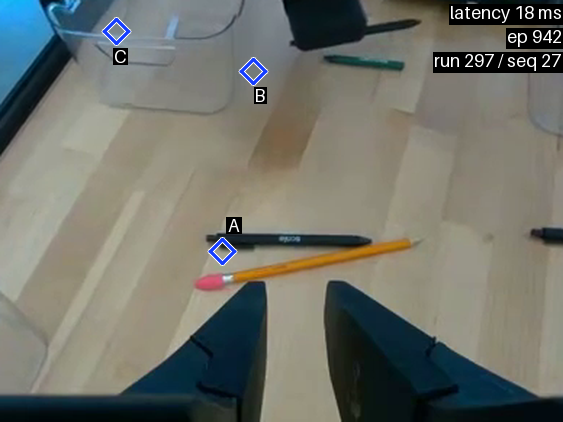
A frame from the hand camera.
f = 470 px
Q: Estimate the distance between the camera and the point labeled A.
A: 41.5 cm
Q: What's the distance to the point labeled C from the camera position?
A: 54.8 cm
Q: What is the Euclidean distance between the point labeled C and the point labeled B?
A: 17.4 cm
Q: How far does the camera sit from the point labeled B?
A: 52.3 cm
